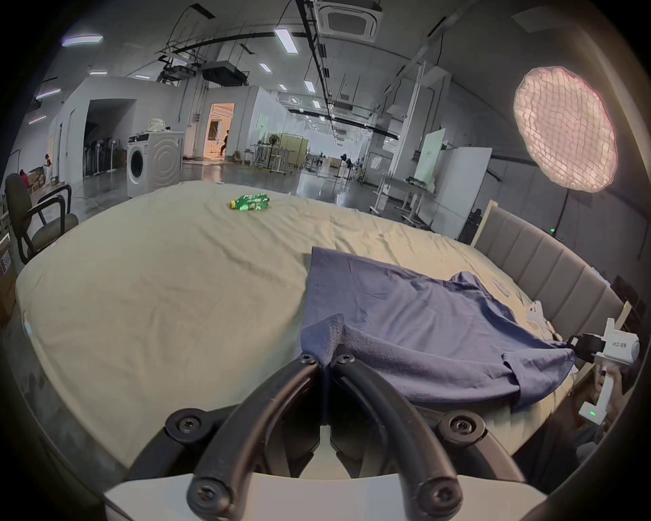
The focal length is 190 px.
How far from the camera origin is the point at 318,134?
6249mm

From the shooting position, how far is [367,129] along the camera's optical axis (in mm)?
5948

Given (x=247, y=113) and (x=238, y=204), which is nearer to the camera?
(x=238, y=204)

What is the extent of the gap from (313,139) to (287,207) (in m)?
7.072

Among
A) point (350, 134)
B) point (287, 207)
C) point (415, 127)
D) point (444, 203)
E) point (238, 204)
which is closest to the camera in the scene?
point (238, 204)

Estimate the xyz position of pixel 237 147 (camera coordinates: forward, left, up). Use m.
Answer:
(5.599, 3.095, 3.998)

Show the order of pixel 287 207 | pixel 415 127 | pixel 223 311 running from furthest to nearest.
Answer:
1. pixel 415 127
2. pixel 287 207
3. pixel 223 311

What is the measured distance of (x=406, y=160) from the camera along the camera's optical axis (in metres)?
5.210

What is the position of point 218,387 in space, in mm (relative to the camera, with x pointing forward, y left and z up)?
(167, 122, -144)

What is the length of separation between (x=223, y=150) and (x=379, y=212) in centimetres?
613.4

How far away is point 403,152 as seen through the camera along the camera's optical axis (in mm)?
5132

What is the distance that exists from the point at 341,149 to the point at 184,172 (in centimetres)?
532.6

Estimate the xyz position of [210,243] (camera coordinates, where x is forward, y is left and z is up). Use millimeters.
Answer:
(414, 278, 42)

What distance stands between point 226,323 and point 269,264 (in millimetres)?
175

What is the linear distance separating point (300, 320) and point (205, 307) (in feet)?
0.500

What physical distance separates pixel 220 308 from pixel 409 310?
0.357 m

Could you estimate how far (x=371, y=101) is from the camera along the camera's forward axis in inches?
221.25

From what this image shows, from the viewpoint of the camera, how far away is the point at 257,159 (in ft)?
18.284

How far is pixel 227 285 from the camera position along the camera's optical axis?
0.313 metres

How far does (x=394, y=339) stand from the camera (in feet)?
0.972

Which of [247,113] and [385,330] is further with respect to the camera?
[247,113]

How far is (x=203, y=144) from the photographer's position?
5.337m

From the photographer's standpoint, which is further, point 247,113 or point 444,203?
point 247,113
